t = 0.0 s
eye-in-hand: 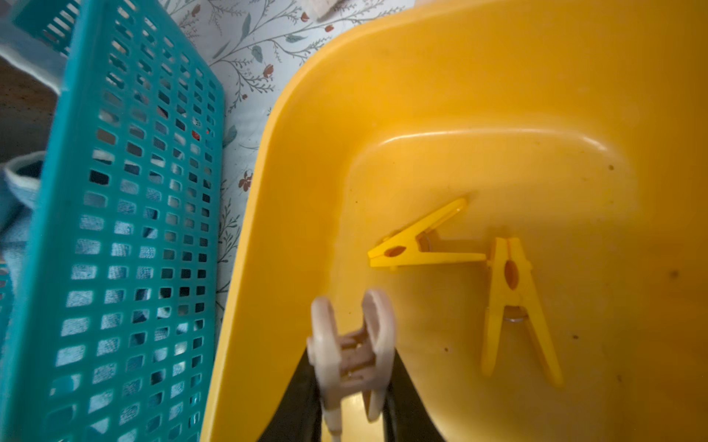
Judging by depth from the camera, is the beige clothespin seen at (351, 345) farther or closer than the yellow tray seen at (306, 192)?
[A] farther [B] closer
B
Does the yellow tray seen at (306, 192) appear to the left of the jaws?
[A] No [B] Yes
B
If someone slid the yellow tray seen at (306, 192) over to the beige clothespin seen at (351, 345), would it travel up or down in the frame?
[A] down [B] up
A
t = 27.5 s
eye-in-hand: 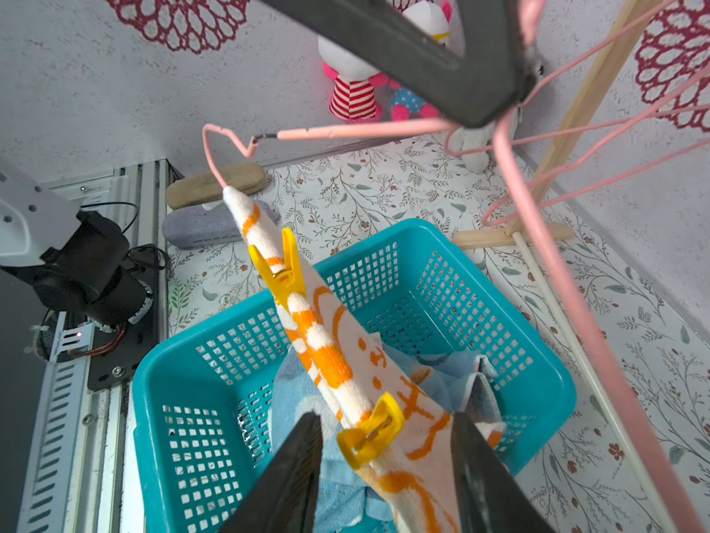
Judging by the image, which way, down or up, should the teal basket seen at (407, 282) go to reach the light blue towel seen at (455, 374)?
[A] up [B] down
B
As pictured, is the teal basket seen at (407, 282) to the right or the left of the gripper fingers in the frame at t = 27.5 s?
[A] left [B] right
B
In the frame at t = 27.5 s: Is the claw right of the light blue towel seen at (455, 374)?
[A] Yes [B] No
B
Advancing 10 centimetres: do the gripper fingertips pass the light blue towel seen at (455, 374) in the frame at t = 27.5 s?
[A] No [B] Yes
A
